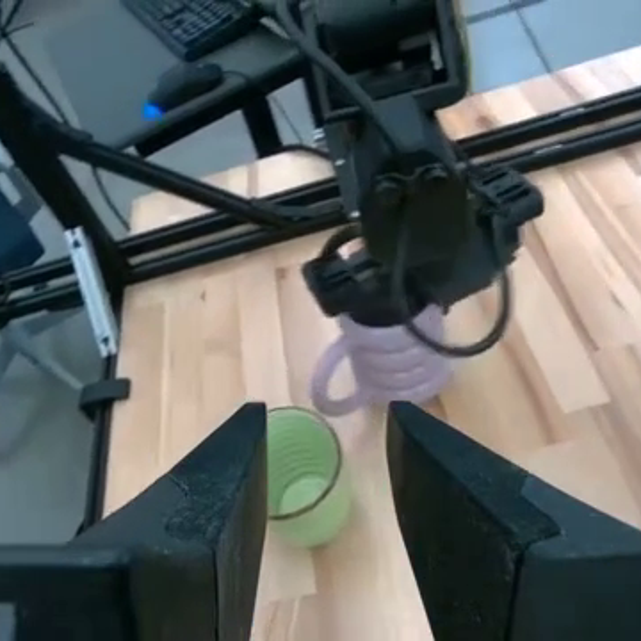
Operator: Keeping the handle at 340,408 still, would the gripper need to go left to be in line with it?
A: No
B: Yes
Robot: A
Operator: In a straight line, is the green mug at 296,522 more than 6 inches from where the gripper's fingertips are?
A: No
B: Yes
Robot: B
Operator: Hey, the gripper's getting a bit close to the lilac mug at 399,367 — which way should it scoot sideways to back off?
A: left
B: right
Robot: A
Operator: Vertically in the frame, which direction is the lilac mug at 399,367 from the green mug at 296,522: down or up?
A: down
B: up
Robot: B
